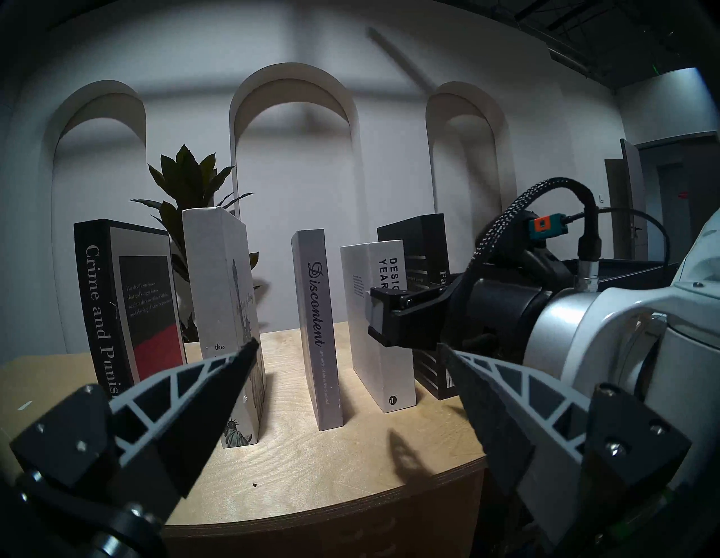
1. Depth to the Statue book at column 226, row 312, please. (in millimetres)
281 millimetres
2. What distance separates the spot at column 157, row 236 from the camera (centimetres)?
36.2 centimetres
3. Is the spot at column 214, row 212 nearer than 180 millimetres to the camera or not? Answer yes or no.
No
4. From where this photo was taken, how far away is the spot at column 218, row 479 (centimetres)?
24.1 centimetres
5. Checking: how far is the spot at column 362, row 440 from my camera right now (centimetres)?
29.6 centimetres
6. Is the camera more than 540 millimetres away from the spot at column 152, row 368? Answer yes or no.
No
